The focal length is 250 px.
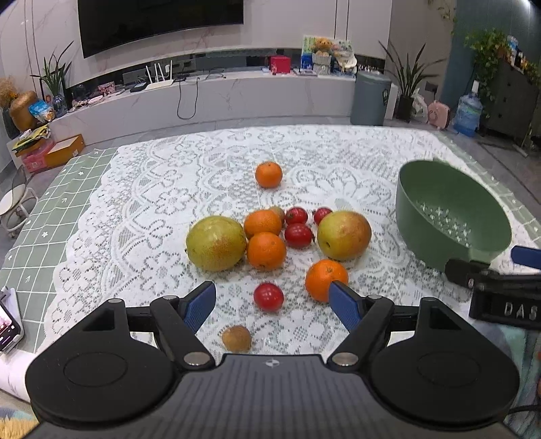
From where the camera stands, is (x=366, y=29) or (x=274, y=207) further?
(x=366, y=29)

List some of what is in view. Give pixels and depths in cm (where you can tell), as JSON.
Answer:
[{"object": "white lace tablecloth", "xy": [152, 203]}, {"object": "cherry tomato", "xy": [269, 296], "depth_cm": 24.8}]

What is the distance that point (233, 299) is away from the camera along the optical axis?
26.8 centimetres

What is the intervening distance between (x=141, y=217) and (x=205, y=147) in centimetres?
23.0

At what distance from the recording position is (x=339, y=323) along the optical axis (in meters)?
0.248

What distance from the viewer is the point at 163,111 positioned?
1.503 m

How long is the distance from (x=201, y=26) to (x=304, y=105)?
95.2 cm

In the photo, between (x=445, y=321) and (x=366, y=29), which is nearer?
(x=445, y=321)

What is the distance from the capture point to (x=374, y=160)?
1.607ft

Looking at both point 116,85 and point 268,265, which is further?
point 116,85

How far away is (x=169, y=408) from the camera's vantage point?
4.0 centimetres

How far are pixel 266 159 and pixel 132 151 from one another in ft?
1.095

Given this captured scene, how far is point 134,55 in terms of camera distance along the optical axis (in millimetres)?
1352

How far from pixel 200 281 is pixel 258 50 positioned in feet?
6.221

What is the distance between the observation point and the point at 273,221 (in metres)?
0.301

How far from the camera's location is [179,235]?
13.13 inches

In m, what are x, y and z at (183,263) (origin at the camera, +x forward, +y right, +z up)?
(0.300, -0.112, -0.047)

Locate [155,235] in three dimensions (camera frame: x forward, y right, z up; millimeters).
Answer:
(332, -166, -14)
